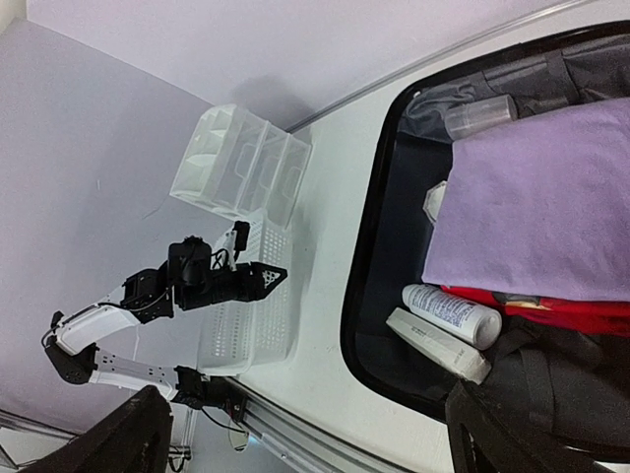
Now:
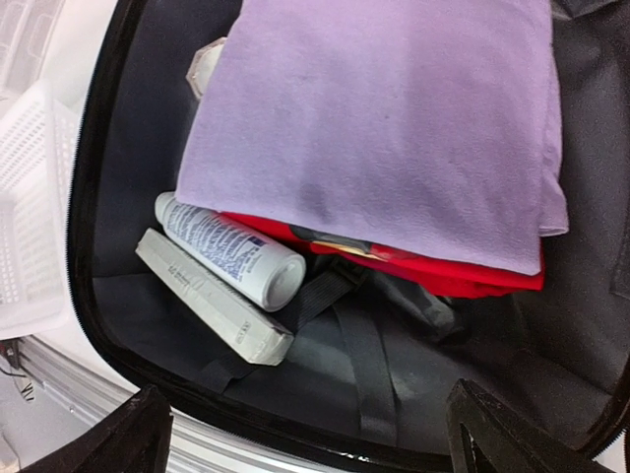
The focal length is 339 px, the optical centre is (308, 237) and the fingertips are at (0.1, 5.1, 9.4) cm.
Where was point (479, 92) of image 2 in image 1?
[596, 190]
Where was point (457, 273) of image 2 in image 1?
[593, 311]
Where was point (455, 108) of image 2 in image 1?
[582, 205]
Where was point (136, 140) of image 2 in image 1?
[391, 249]
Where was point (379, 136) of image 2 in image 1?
[540, 231]
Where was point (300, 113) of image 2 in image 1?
[495, 224]
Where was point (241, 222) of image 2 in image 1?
[461, 295]
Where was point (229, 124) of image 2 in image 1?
[454, 234]
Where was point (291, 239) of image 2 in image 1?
[493, 304]
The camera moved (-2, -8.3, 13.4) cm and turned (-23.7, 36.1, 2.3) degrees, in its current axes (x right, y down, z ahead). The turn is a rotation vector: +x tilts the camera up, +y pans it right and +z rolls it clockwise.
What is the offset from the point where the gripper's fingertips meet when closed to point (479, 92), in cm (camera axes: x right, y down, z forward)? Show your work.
In image 1: (596, 190)
Lens distortion: too large to triangulate
Depth by eye ≈ 18.3 cm
Right of the camera ≈ 10.9 cm
Down from the camera ≈ -9.2 cm
From the fingertips = (right, down, depth) - fingertips = (10.9, -9.2, 18.3) - (0.1, 5.1, 9.4) = (10.8, -14.3, 8.9) cm
Would closing now pinch that exact spot? no
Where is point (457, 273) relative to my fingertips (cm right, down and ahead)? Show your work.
In image 1: (593, 311)
Lens distortion: too large to triangulate
Depth by eye ≈ 18.9 cm
Right of the camera ≈ 8.9 cm
Down from the camera ≈ 2.1 cm
From the fingertips = (right, down, depth) - fingertips = (8.9, 2.1, 18.9) - (0.1, 5.1, 9.4) = (8.8, -3.0, 9.5) cm
Would closing now pinch that exact spot? no
